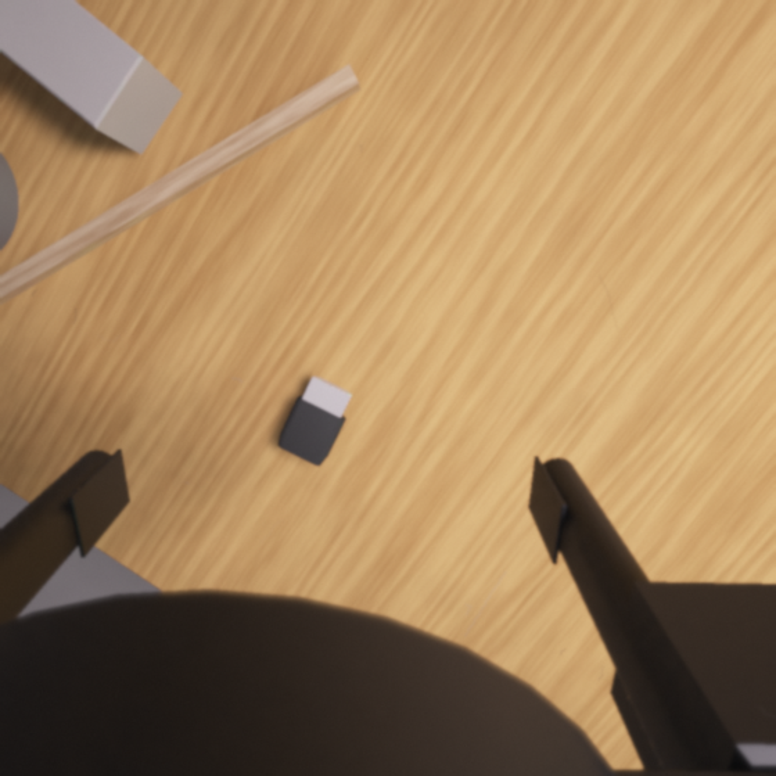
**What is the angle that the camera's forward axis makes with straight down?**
9 deg

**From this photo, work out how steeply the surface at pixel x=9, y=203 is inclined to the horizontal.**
84 deg

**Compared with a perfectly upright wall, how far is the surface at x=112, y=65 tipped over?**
90 deg

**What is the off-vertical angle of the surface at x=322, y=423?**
90 deg

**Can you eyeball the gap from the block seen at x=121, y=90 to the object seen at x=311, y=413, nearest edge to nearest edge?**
13 cm

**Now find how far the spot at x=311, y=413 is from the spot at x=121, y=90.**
15 cm

